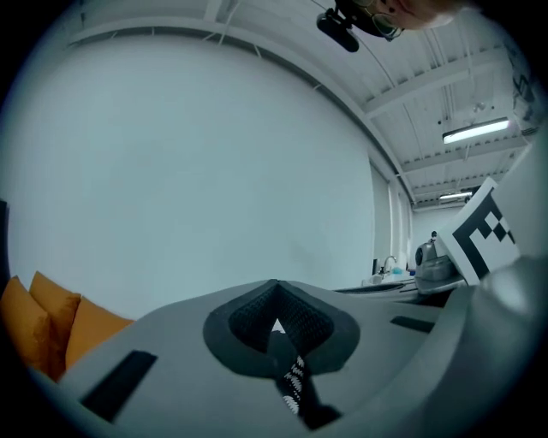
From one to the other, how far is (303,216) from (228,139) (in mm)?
581

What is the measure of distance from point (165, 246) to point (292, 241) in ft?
1.921

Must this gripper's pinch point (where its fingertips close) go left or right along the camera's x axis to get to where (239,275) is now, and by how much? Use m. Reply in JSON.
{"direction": "left", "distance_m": 0.164}

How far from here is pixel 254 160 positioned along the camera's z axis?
63.0 centimetres

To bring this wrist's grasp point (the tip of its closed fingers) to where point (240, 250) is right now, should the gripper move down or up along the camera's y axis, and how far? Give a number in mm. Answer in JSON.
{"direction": "down", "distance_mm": 92}

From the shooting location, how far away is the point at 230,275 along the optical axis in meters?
0.514

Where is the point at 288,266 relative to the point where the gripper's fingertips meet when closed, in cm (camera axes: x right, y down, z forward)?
(6.2, 20.7, 54.6)

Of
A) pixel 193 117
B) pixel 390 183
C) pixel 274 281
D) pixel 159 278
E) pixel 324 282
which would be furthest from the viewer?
pixel 390 183

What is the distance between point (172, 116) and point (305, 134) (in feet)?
2.775

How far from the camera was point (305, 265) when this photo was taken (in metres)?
0.712

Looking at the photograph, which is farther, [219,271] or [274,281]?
[219,271]

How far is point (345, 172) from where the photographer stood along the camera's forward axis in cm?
106.3

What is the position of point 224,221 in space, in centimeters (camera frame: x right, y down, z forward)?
(-21.2, 2.0, 52.9)

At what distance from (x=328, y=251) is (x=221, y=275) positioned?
67.0cm

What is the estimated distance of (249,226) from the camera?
58.0cm

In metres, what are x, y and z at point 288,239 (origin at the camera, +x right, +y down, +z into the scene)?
(0.070, 0.120, 0.673)

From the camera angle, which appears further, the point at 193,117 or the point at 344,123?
the point at 344,123

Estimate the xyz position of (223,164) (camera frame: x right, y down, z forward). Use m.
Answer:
(-0.238, -0.242, 0.549)

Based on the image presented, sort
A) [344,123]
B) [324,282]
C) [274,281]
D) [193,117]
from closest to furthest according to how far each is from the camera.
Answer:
[274,281] < [193,117] < [324,282] < [344,123]

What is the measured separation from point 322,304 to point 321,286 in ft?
2.790

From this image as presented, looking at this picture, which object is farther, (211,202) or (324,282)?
(324,282)

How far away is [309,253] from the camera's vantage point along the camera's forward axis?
736mm

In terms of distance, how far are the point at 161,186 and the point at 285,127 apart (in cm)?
79.2

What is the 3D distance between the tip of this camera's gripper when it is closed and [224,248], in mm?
468

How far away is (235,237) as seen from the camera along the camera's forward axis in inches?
21.46

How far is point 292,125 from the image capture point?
802 millimetres

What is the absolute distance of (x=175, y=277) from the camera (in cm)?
40.8
